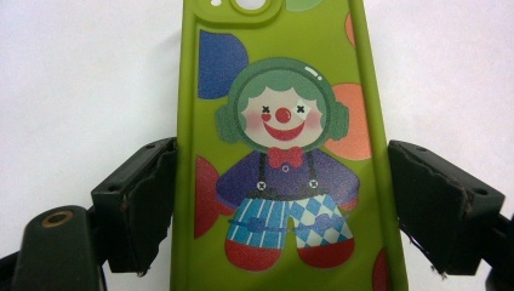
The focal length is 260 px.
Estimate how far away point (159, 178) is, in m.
0.074
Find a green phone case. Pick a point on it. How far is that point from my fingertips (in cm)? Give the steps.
Where the fingertips would meet: pixel (279, 163), depth ~ 11.4 cm
Green phone case: pixel (286, 221), depth ~ 8.1 cm
Forward = object depth - fingertip depth = 8.1 - 11.4 = -3.3 cm
Right of the fingertips ~ 0.0 cm
Down from the fingertips ~ 1.6 cm
Total distance = sqrt(forward**2 + right**2 + down**2) = sqrt((-3.3)**2 + 0.0**2 + 1.6**2) = 3.7 cm
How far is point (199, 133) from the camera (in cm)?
8.7
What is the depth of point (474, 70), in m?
0.144
